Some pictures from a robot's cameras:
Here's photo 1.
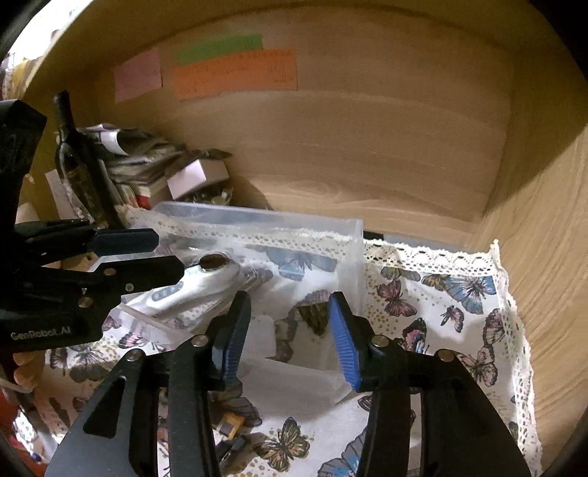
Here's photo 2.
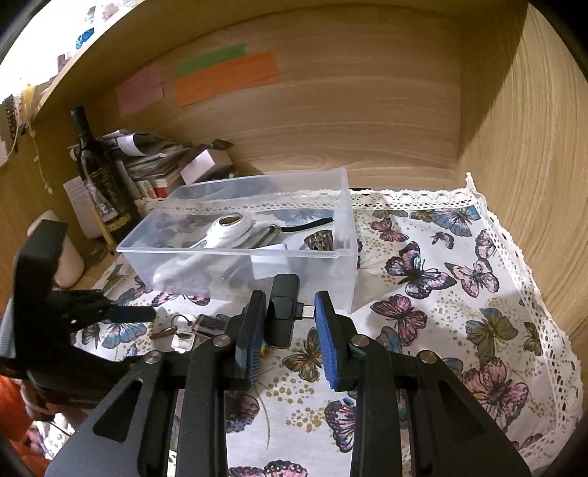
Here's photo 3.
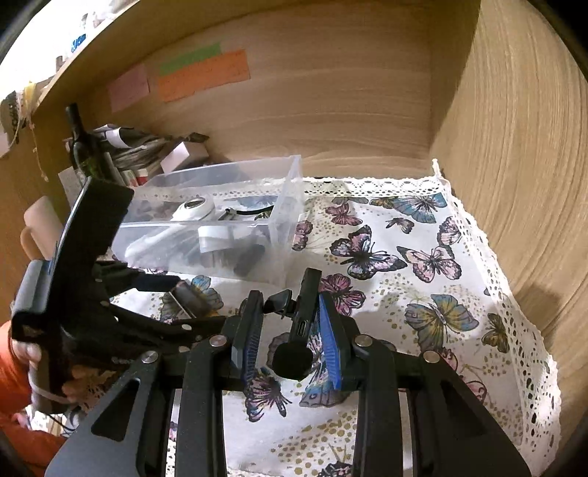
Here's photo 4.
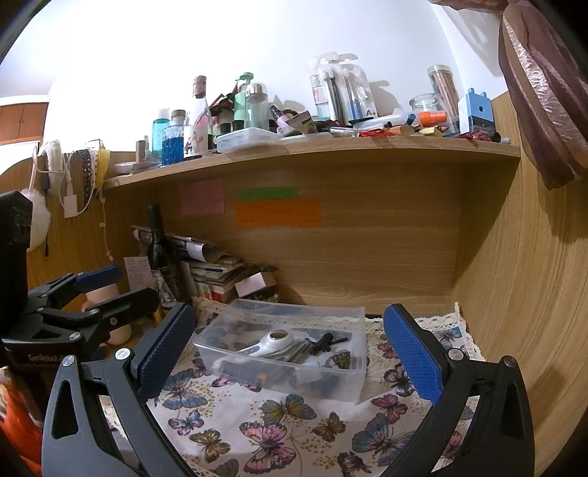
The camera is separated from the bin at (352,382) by 0.245m.
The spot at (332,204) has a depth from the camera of 0.468m.
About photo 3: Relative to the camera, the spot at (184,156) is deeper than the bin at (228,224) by 0.184m.
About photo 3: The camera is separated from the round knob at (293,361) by 0.103m.
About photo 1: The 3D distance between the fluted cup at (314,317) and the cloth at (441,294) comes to 0.167m.
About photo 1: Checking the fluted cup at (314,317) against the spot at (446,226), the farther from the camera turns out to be the spot at (446,226).
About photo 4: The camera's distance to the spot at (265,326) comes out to 0.465m.
